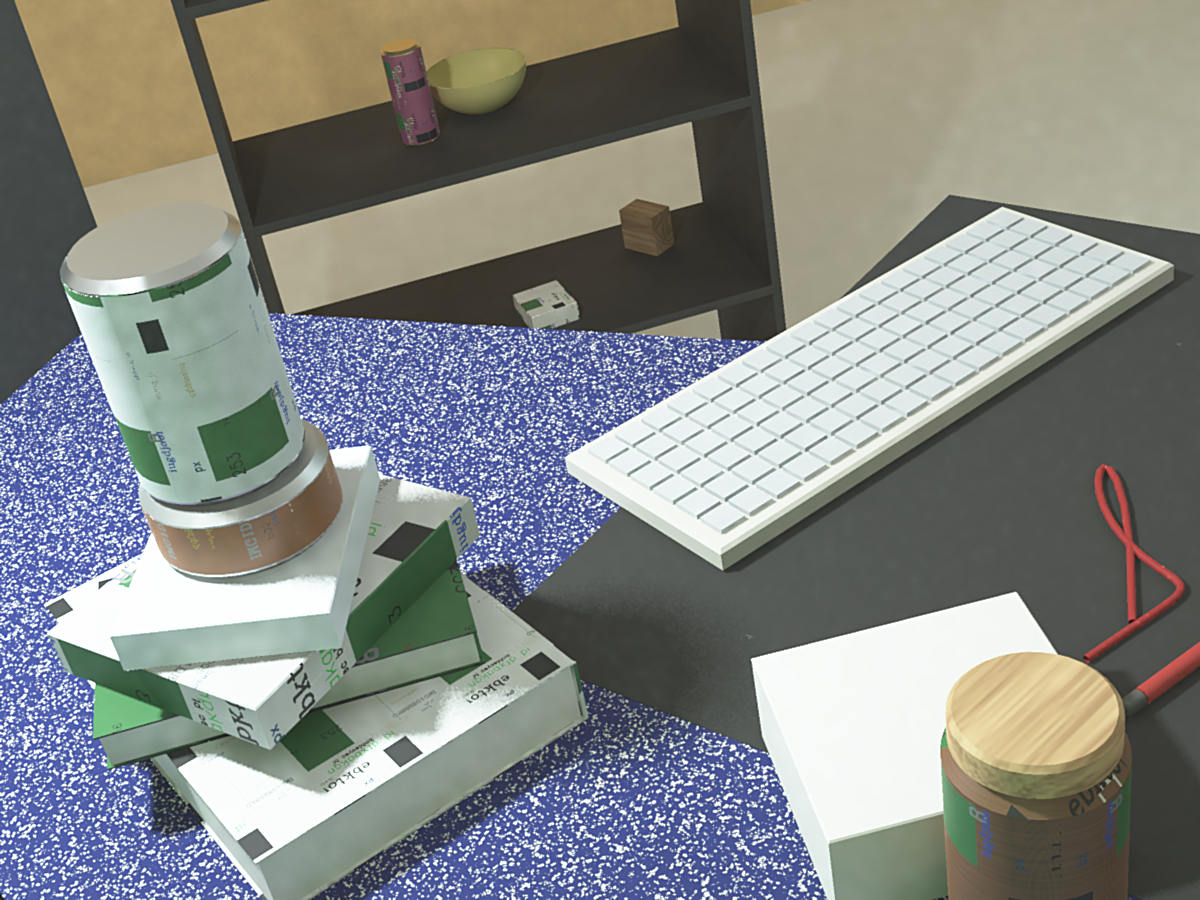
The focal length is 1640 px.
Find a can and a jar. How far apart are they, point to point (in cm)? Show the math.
Can: at (185, 352), depth ≈ 65.3 cm
Jar: at (1035, 782), depth ≈ 51.9 cm
Difference in the image plane ≈ 33.5 cm
Depth difference = 65.3 − 51.9 = 13.4 cm
Distance = √(difference in the image plane² + depth difference²) = √(33.5² + 13.4²) = 36.1 cm
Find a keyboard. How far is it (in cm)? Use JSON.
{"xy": [862, 382], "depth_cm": 90.9}
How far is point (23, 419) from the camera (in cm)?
106.1
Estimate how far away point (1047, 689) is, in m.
0.544
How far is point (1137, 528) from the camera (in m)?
0.797
